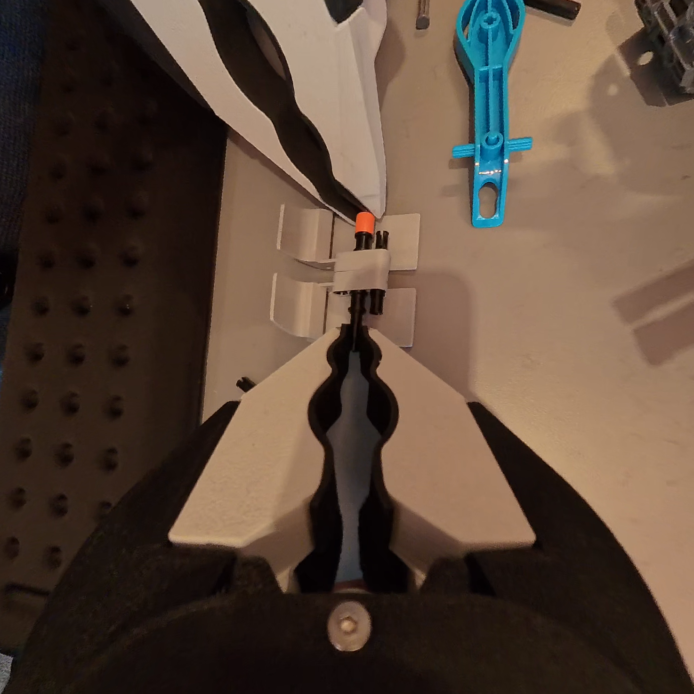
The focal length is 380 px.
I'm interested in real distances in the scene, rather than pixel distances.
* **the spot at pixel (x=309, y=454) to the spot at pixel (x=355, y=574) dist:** 3.8in.
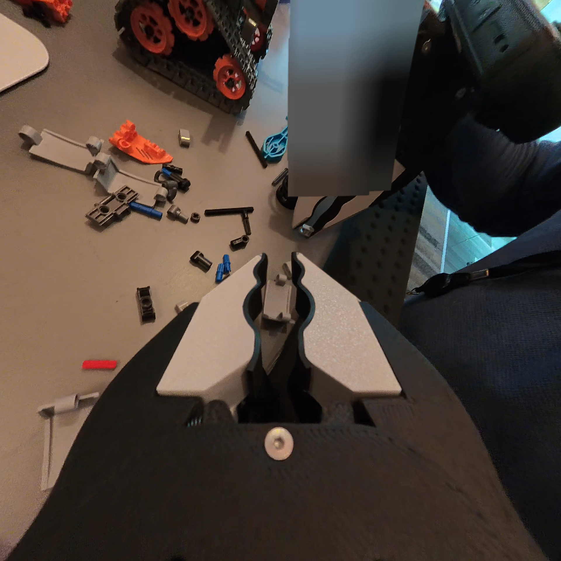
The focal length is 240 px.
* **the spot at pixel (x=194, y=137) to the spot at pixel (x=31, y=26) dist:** 5.7in.
